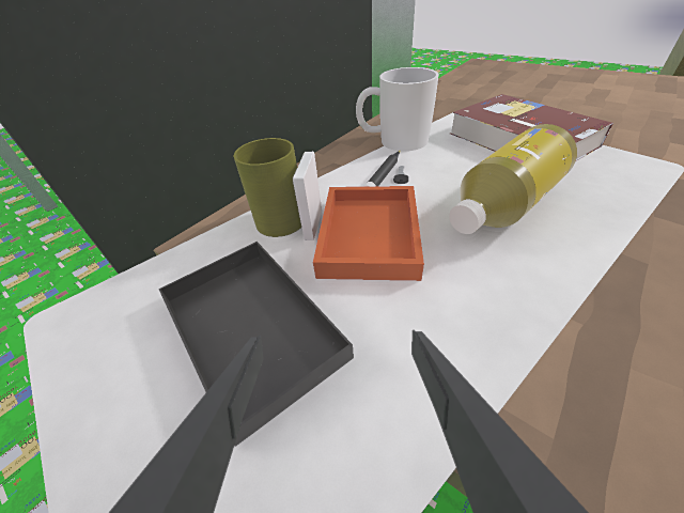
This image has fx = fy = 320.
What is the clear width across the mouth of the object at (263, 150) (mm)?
Approximately 55mm
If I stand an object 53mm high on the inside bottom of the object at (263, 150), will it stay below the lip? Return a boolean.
True
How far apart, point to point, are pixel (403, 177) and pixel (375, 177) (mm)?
Approximately 42mm
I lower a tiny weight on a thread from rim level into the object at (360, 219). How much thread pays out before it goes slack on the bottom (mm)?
Approximately 15mm
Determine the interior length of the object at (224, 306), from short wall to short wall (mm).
Approximately 151mm
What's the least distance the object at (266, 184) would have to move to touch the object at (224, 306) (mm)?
Approximately 29mm
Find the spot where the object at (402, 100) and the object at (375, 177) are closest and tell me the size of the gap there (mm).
Approximately 14mm
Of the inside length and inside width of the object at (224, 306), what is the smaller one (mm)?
Approximately 94mm
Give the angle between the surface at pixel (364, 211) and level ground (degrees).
Approximately 0°
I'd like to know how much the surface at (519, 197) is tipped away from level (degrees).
Approximately 68°
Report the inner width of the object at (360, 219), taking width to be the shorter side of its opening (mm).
Approximately 85mm
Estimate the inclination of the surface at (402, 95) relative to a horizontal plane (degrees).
Approximately 89°
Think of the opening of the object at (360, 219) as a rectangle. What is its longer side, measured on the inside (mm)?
Approximately 116mm
